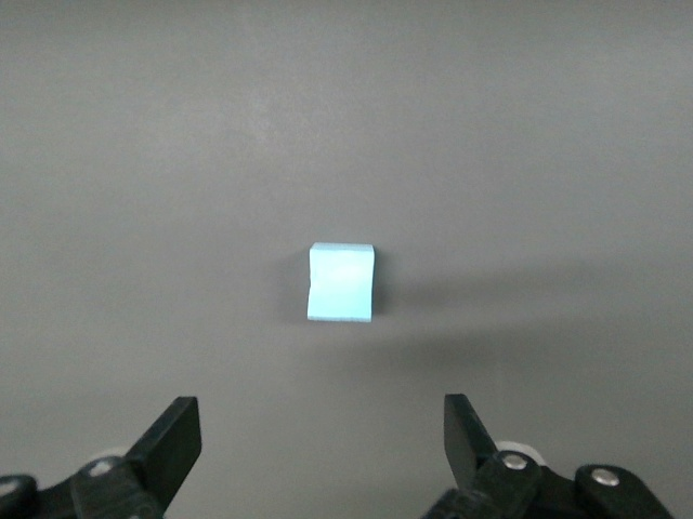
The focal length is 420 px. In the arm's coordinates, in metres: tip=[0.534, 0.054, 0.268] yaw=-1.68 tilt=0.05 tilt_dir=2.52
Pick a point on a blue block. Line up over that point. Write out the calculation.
Blue block: at (340, 296)
Where the gripper would land: (343, 306)
Error right in the picture ≈ -0.003 m
Error up in the picture ≈ 0.008 m
Picture right, in the arm's axes = (cos(yaw), sin(yaw)) = (cos(-1.68), sin(-1.68)) = (-0.109, -0.994)
Picture up, in the arm's axes = (-sin(yaw), cos(yaw)) = (0.994, -0.109)
Move = error right * picture right + error up * picture up = -0.003 * (-0.109, -0.994) + 0.008 * (0.994, -0.109) = (0.008, 0.002) m
New position = tip + move = (0.534, 0.054) + (0.008, 0.002) = (0.542, 0.056) m
Length of the move = sqrt(0.008^2 + 0.002^2) = 0.008 m
Lined up before the move (within 0.02 m)? 0.008 < 0.02, so yes
